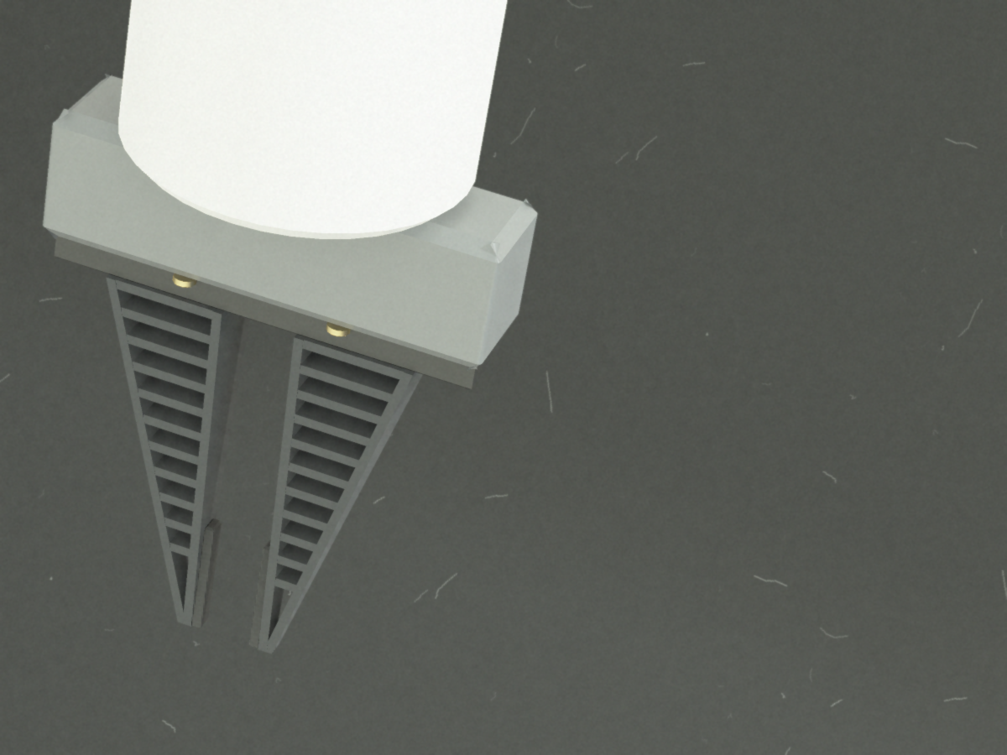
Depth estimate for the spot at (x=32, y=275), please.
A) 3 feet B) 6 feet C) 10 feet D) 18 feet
B)

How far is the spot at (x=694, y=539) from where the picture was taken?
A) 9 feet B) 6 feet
B)

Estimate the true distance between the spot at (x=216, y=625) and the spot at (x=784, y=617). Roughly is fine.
1 foot.

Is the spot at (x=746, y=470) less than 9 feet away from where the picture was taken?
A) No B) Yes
B)

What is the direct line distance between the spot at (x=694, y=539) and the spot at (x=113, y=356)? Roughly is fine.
1 foot.

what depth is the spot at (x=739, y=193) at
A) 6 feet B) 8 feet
A)

